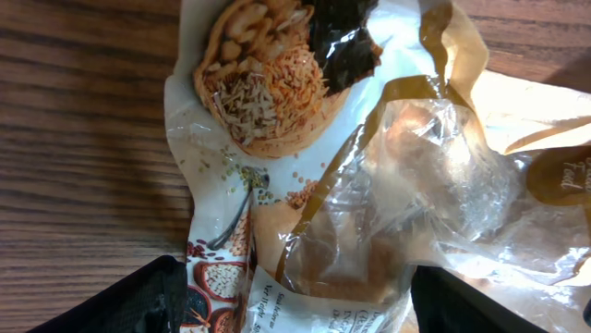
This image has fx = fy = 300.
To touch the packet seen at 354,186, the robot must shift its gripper 1.9 cm to the right, 2.6 cm up and 1.0 cm forward.
